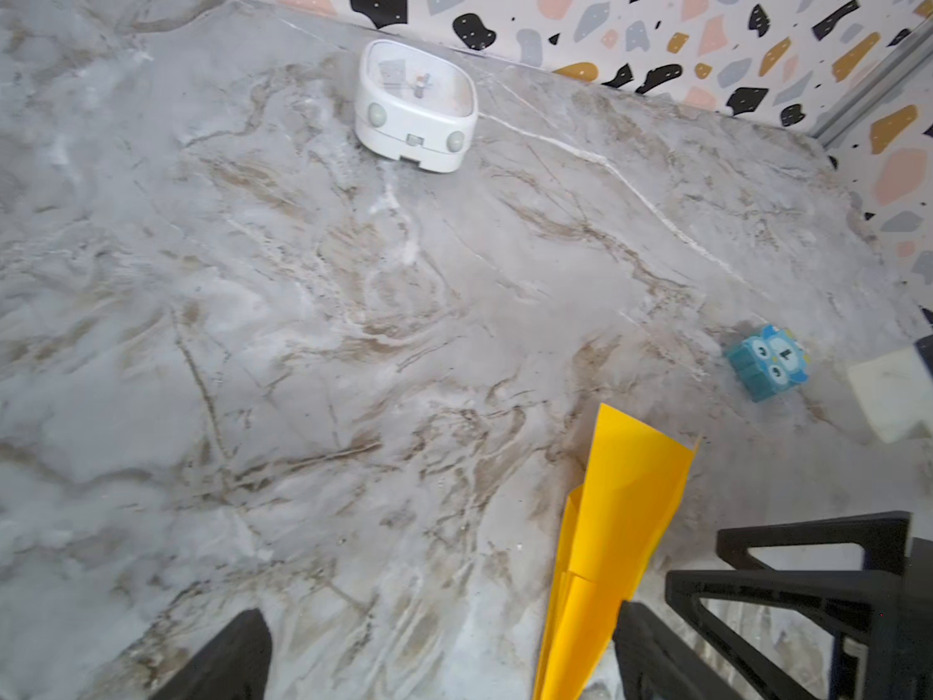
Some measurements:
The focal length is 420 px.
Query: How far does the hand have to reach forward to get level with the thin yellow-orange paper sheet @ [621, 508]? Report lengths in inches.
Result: Roughly 5.5 in.
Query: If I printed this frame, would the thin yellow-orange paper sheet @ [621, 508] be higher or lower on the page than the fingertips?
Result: Higher.
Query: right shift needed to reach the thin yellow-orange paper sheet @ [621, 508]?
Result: Yep.
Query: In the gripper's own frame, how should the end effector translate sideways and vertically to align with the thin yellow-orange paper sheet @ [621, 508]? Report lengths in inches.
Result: Right: 4.4 in / down: 3.4 in.
